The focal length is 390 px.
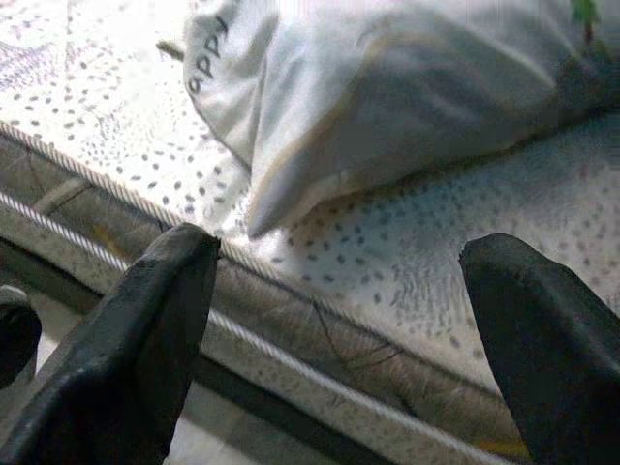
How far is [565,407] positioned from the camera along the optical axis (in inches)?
2.59

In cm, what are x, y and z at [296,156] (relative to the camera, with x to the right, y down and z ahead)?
(-0.7, -4.4, 23.5)

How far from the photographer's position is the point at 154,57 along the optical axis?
0.451 meters

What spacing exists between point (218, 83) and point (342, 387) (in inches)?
11.11

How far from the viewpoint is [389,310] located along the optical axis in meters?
0.300

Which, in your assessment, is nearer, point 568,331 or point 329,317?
point 568,331

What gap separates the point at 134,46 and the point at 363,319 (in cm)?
40.9

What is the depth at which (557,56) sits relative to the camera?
0.324m

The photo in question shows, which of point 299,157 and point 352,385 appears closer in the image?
point 299,157

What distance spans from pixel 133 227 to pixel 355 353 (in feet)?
0.685

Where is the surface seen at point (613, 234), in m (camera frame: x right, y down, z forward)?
(0.287, 0.004, 0.369)

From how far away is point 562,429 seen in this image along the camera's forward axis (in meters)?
0.067

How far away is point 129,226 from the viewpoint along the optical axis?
33.5cm

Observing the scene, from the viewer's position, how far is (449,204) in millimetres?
371

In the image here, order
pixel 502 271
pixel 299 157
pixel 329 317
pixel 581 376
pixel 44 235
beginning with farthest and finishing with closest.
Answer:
pixel 44 235 → pixel 329 317 → pixel 299 157 → pixel 502 271 → pixel 581 376

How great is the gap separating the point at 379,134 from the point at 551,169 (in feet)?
0.858

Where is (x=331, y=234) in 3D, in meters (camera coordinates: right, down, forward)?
(0.020, 0.004, 0.334)

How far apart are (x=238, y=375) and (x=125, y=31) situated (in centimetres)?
43.4

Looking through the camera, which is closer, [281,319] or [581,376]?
[581,376]

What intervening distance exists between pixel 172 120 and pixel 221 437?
0.481 meters

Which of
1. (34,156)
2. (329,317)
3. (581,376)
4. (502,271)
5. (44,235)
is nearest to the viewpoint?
(581,376)

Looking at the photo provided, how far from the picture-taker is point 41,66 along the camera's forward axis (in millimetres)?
418

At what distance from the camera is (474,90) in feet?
0.957
